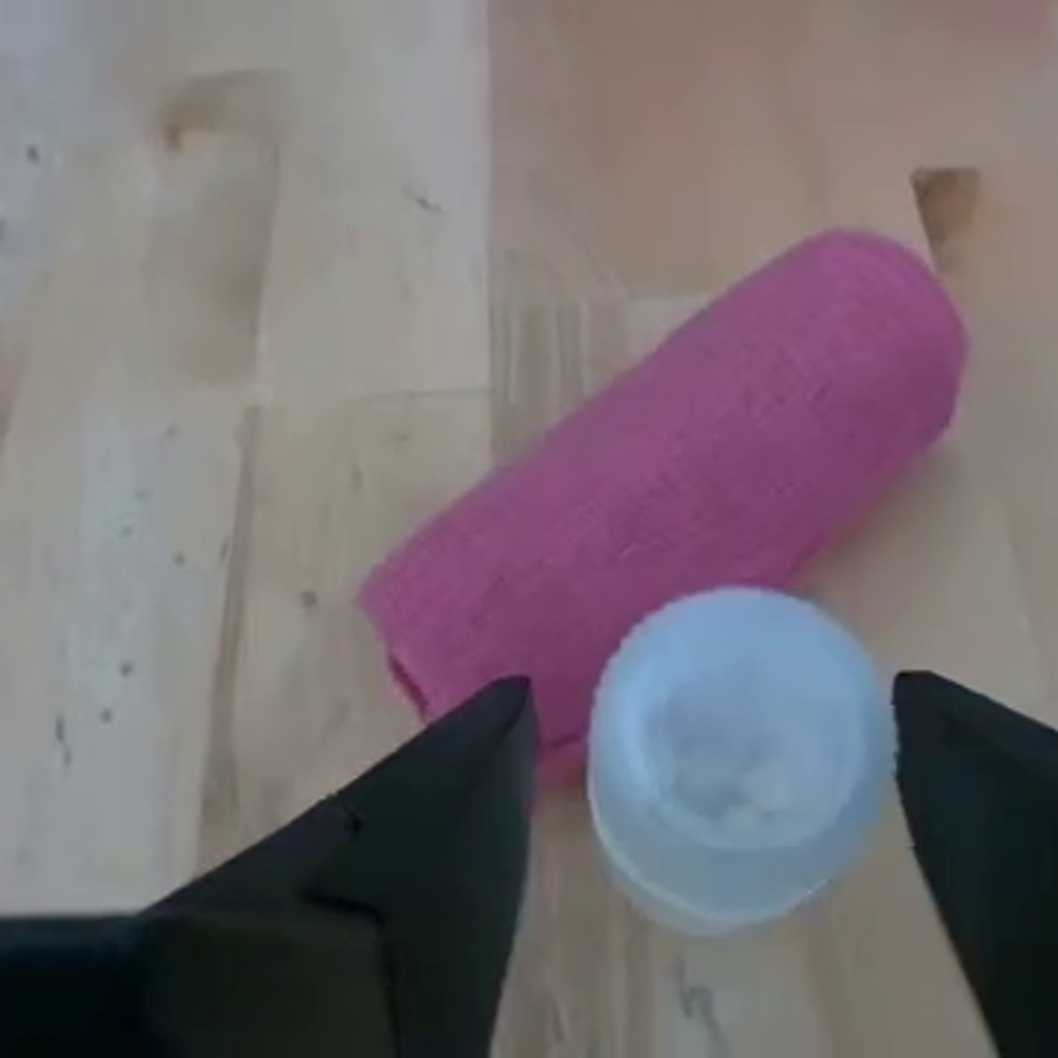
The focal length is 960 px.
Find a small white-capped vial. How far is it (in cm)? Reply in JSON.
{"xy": [739, 753], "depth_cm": 9.8}
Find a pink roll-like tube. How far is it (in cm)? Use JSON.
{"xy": [695, 474], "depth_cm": 13.8}
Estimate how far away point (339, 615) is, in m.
0.165
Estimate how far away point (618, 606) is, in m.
0.130
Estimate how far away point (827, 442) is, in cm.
14.3
